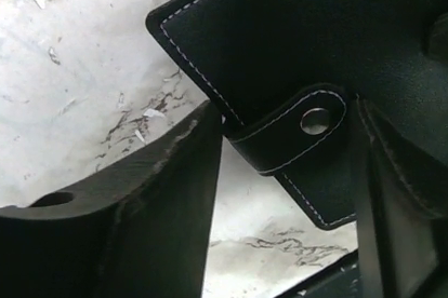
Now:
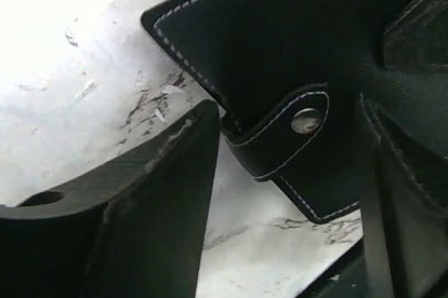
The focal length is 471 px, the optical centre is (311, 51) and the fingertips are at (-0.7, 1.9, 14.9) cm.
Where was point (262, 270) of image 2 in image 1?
[230, 279]
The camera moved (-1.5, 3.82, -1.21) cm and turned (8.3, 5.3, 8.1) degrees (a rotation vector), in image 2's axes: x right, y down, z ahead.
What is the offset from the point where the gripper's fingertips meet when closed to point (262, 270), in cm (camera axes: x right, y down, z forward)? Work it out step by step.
Match in image 1: (230, 279)
Lens distortion: small
With the camera's turn undone = (230, 279) rotated by (-8.3, -5.3, -8.1) degrees = (217, 389)
Shift in y = 389 − 270 = 119 px
Pixels from centre = 389 − 51 = 338 px
Depth = (focal length × move down − pixels from centre × move ahead) / shift = (471 × 3.82 − 338 × (-1.21)) / 119 = (1799.22 − (-408.98)) / 119 = 2208.2 / 119 = 18.6 cm
Right of the camera = (x − centre x) × depth / focal length = (262 − 311) × 18.6 / 471 = -1.9 cm
Down from the camera = (y − centre y) × depth / focal length = (270 − 51) × 18.6 / 471 = 8.6 cm
From the fingertips = (right, down, depth) − fingertips = (-1.9, 8.6, 18.6) − (-0.7, 1.9, 14.9) = (-1.2, 6.7, 3.7) cm
Between the fingers? no
